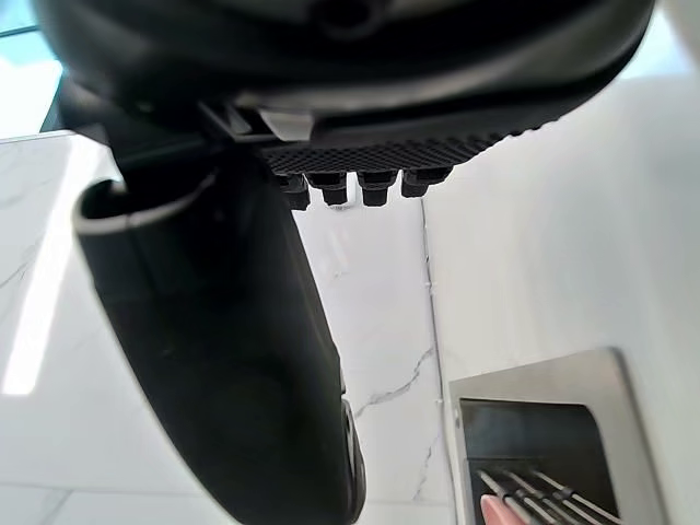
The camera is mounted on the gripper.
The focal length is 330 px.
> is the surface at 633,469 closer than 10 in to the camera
Yes
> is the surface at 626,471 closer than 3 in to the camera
No
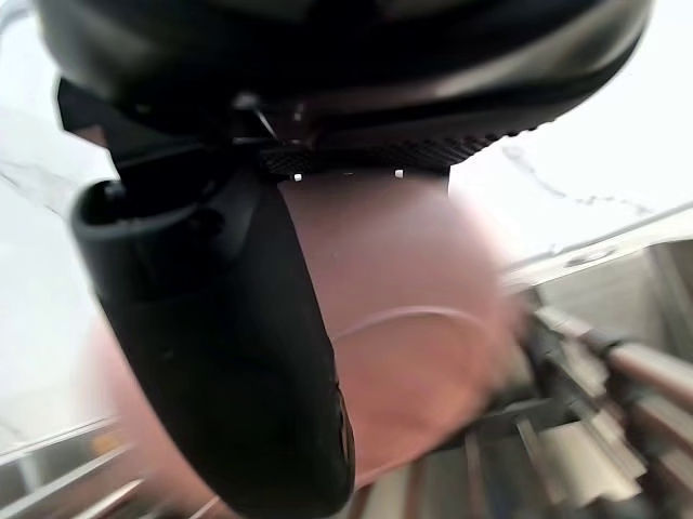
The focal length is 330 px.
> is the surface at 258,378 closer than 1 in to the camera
No
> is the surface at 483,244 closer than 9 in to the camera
Yes
